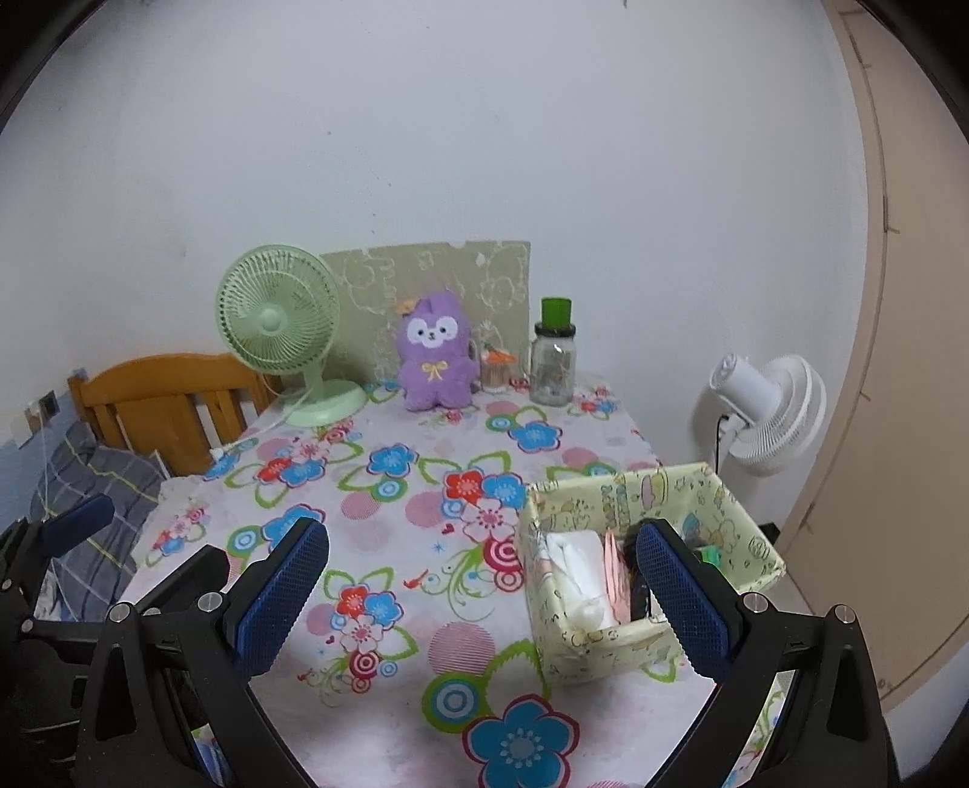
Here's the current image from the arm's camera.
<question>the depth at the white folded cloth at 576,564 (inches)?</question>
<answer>9.6in</answer>
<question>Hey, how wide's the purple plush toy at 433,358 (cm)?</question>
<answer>12.9cm</answer>
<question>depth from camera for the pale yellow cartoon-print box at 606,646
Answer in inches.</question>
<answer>7.3in</answer>
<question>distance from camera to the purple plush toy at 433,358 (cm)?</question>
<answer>64.3cm</answer>
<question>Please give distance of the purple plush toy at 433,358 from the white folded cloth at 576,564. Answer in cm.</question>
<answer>47.3cm</answer>
